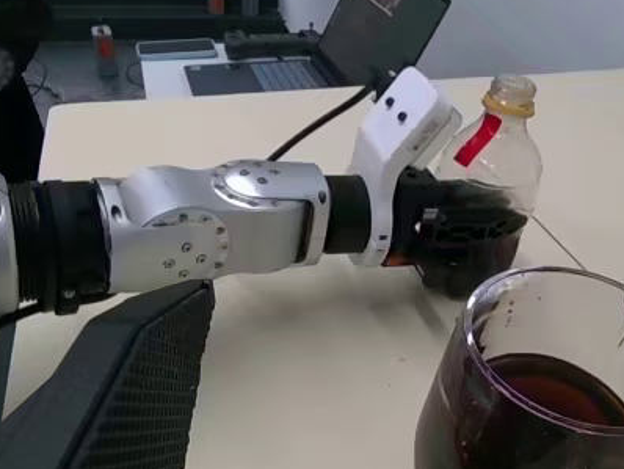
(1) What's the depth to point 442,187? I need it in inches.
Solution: 14.2 in
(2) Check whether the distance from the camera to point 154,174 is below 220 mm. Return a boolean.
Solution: false
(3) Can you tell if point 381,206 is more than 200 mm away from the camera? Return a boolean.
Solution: true
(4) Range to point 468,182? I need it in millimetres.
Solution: 376 mm
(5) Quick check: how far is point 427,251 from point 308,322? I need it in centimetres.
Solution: 8.7 cm
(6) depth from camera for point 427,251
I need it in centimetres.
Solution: 36.9 cm
